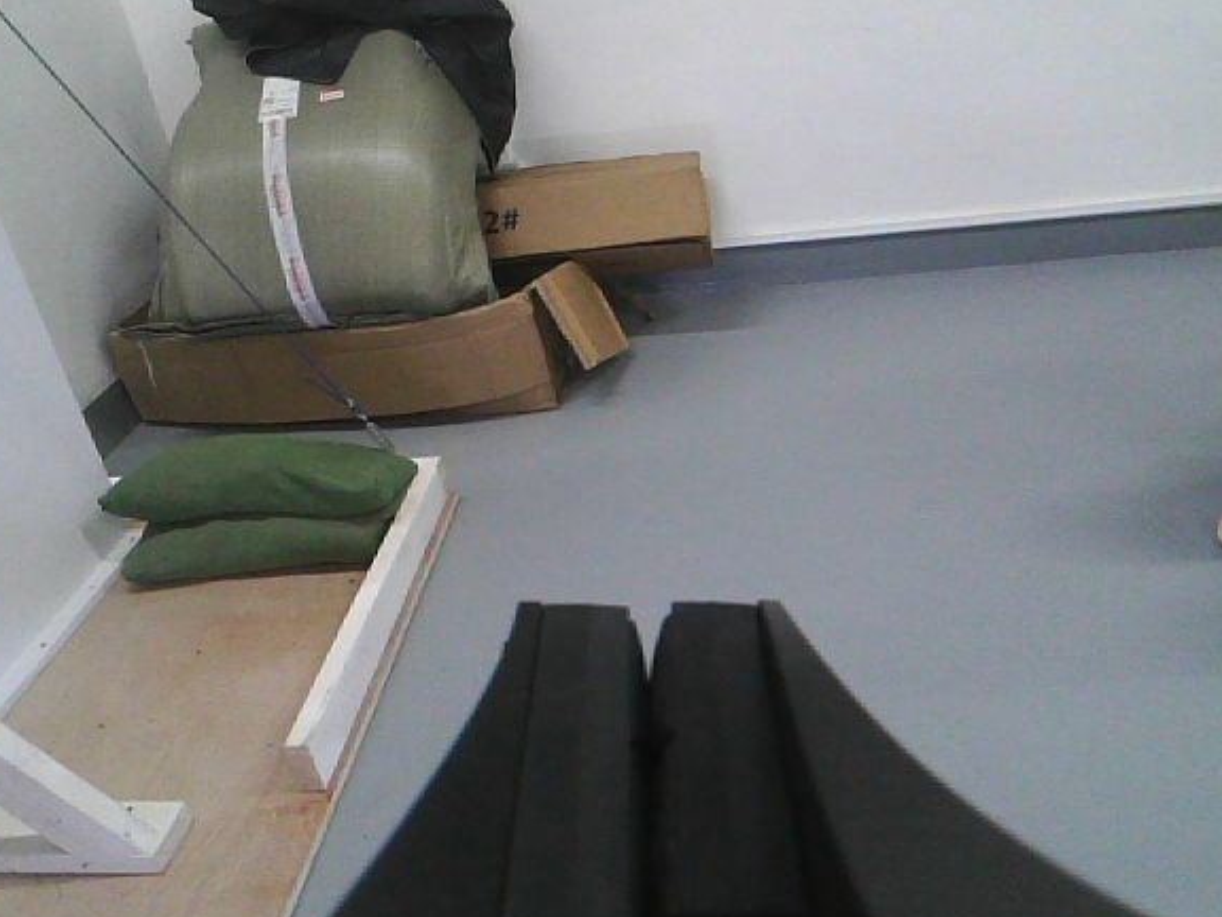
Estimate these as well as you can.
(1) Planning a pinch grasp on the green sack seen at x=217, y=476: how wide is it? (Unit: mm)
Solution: 137
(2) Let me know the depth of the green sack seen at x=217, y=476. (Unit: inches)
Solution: 65.1
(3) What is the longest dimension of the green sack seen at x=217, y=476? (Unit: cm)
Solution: 46.6
